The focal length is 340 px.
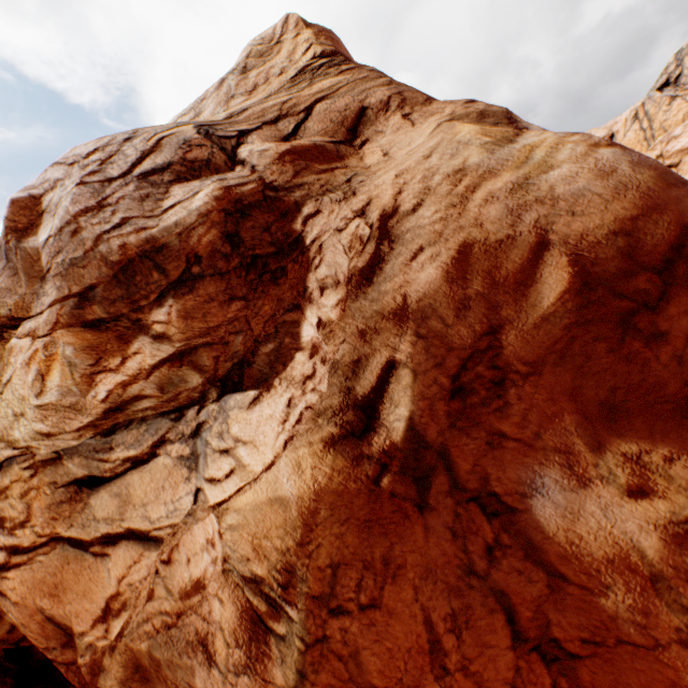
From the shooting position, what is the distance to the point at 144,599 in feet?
22.8

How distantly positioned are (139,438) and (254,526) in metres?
4.12

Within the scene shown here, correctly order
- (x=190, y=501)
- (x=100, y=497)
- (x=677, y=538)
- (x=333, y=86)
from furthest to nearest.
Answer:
(x=333, y=86) > (x=100, y=497) > (x=190, y=501) > (x=677, y=538)

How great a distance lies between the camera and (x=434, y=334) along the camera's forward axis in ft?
22.1

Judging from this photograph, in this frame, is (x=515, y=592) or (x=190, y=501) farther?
(x=190, y=501)

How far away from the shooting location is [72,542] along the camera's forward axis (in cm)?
782

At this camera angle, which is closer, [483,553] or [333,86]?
[483,553]

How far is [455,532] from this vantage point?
6121 mm

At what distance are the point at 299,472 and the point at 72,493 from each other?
601cm

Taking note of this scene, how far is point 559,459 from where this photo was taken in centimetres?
614

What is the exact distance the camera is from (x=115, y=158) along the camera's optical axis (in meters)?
10.9

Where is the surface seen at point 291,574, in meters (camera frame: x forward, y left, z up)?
(5.77, 0.88, -3.87)

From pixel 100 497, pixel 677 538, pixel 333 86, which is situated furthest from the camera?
pixel 333 86

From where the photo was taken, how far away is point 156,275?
29.6 feet

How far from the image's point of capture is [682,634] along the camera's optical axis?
5.32 meters

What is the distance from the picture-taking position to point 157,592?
6852 millimetres

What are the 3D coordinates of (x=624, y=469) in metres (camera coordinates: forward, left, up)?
(5.87, -4.78, -2.14)

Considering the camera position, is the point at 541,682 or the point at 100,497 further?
the point at 100,497

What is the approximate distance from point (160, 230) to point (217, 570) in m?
7.94

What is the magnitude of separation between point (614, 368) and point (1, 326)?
1605cm

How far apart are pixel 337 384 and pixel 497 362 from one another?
125 inches

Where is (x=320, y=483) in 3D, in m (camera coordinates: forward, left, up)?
(6.10, 0.41, -2.47)

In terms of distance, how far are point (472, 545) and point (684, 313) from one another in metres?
5.32
